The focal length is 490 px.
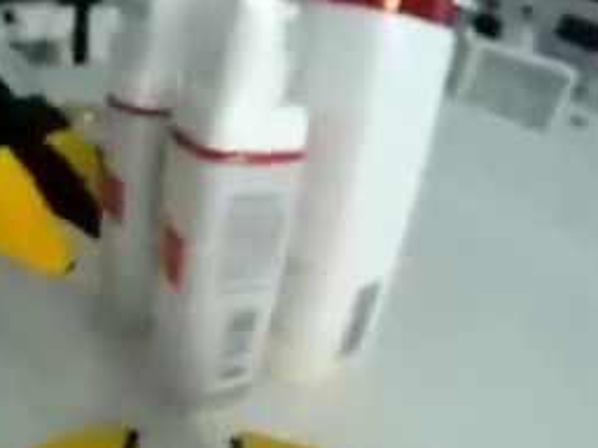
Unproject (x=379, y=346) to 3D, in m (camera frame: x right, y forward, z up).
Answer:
(0.033, 0.191, -0.048)

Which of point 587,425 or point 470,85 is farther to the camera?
point 470,85

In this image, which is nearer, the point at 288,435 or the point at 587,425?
the point at 288,435

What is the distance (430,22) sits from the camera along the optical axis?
11.9 centimetres

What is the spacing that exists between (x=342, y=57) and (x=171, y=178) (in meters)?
0.05

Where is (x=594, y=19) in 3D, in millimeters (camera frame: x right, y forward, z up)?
(2861, 3747, 1788)

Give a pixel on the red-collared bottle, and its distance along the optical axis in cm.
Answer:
(370, 113), 12.1 cm

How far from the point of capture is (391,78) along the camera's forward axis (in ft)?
0.39

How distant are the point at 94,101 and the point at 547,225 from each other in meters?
0.43

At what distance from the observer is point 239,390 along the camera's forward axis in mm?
148

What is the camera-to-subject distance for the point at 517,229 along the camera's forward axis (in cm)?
34.5

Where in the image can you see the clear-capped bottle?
[230,229]

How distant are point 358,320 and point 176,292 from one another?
60 mm

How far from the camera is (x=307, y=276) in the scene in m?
0.14

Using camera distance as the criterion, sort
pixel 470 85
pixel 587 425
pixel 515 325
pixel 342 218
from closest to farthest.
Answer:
pixel 342 218 → pixel 587 425 → pixel 515 325 → pixel 470 85

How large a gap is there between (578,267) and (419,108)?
24.6 centimetres

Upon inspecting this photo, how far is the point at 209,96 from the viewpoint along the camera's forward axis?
0.11 m

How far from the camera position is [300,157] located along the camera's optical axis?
12.0 centimetres

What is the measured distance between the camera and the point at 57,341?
0.495 ft
